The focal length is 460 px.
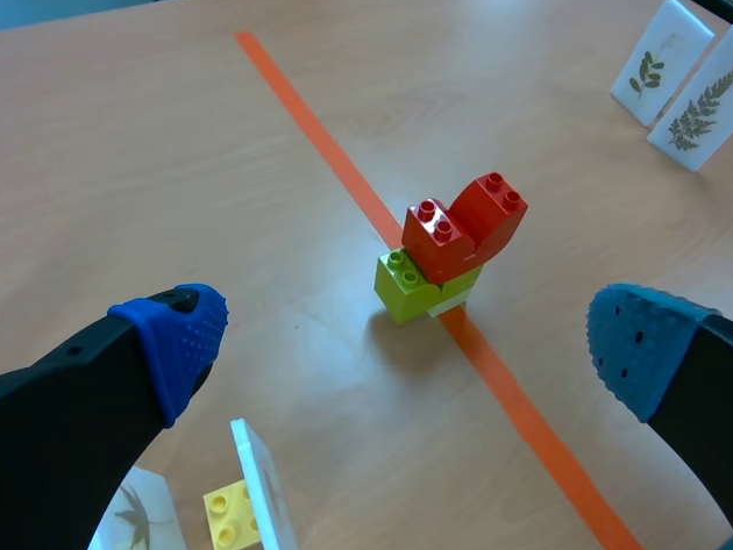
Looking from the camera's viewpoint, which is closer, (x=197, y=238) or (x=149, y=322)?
(x=149, y=322)

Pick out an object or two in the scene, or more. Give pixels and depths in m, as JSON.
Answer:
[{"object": "white card", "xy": [264, 497], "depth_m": 0.181}, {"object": "yellow brick", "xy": [233, 514], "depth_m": 0.224}, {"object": "leaf card", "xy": [135, 519], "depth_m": 0.192}, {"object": "red bricks", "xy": [463, 223], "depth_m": 0.267}]

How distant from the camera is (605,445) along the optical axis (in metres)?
0.280

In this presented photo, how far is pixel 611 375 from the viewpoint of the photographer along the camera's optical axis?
0.102 m

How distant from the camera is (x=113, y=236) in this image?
341 millimetres

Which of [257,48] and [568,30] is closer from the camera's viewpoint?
[257,48]

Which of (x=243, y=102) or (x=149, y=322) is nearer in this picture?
(x=149, y=322)

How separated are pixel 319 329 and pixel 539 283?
0.552 ft

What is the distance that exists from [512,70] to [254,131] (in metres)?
0.283

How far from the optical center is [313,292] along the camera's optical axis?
0.326m

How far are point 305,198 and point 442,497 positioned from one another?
241mm

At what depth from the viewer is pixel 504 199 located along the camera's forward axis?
252 mm

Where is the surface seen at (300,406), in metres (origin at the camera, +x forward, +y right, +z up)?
(0.282, -0.041, -0.082)

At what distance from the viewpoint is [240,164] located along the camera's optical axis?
1.275 feet

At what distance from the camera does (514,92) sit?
0.468 metres

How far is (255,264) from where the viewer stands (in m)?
0.336

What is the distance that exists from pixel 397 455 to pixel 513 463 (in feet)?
0.232

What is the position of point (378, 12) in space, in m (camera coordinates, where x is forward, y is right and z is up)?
(0.531, 0.014, 0.304)
